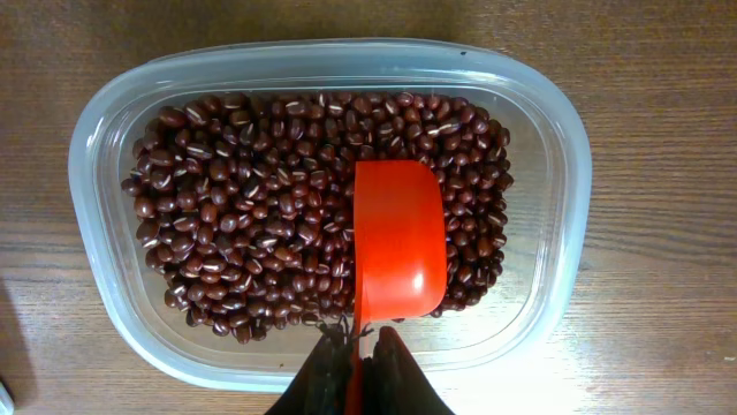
In this picture, how far from the camera is the point at (x=108, y=266)?
The point at (x=108, y=266) sits 4.9 inches from the camera.
How far does the camera sit from the point at (x=653, y=200)?
Measured from the camera, the point at (x=653, y=200) is 7.5 inches away.
I'd like to know which is nearer the camera: the point at (x=312, y=353) or the point at (x=692, y=312).
In this photo, of the point at (x=312, y=353) and the point at (x=692, y=312), the one closer to the camera is the point at (x=312, y=353).
i need the depth for the point at (x=244, y=398)
The point at (x=244, y=398) has a depth from the camera of 9.3 inches.
Not the pixel distance, the real one: how far is the point at (x=244, y=398) from the point at (x=653, y=200)?
The vector from the point at (x=244, y=398) to the point at (x=653, y=200) has a length of 10.3 inches.
So is the point at (x=226, y=367) further from the camera than 8 inches, would you say?
No
